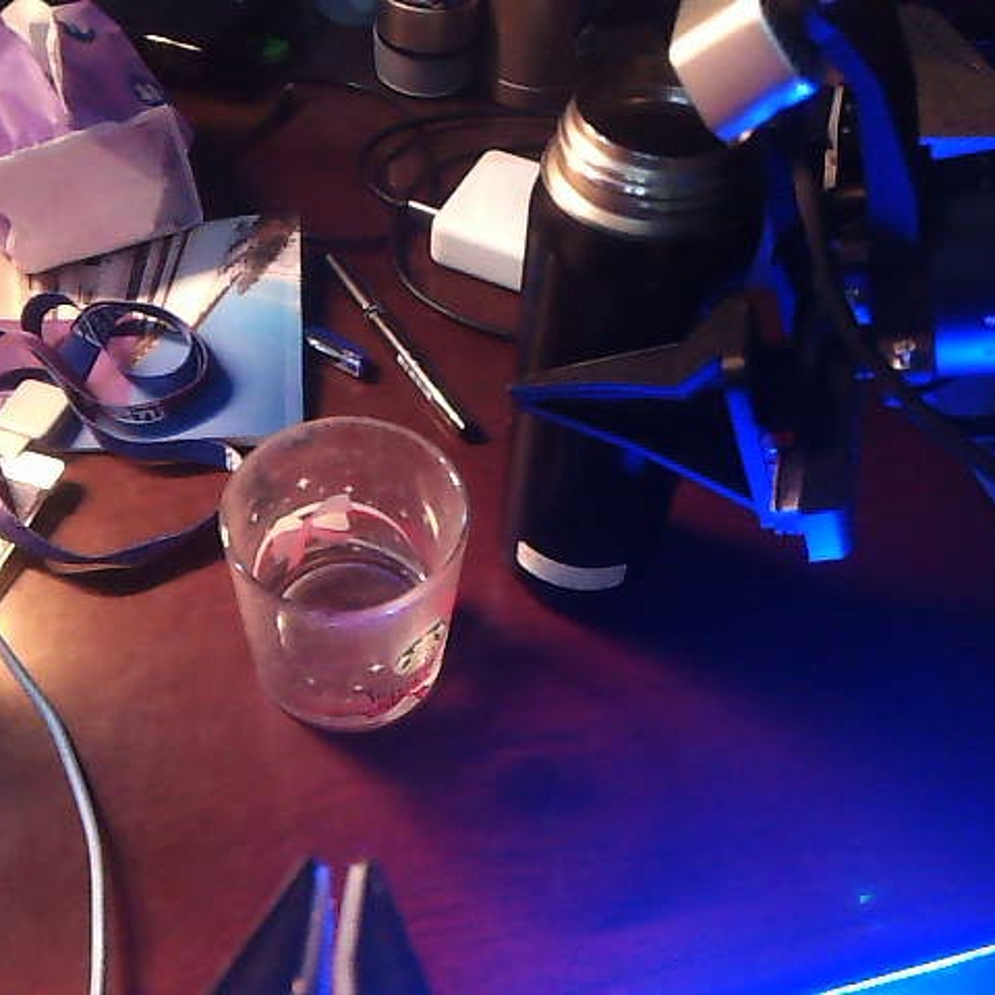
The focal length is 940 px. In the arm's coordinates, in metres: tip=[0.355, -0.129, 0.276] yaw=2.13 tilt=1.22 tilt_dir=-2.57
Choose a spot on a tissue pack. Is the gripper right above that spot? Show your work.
Tissue pack: pixel (83, 125)
Where the gripper would land: below the picture
Error right in the picture: about -0.154 m
Error up in the picture: about 0.371 m
Picture right, in the arm's axes = (cos(yaw), sin(yaw)) = (cos(2.13), sin(2.13)) = (-0.531, 0.848)
Picture up, in the arm's axes = (-sin(yaw), cos(yaw)) = (-0.848, -0.531)
Move = error right * picture right + error up * picture up = -0.154 * (-0.531, 0.848) + 0.371 * (-0.848, -0.531) = (-0.233, -0.328) m
New position = tip + move = (0.355, -0.129) + (-0.233, -0.328) = (0.122, -0.457) m
Length of the move = sqrt((-0.233)^2 + (-0.328)^2) = 0.402 m
Lined up (within 0.02 m)? 0.402 >= 0.02, so no
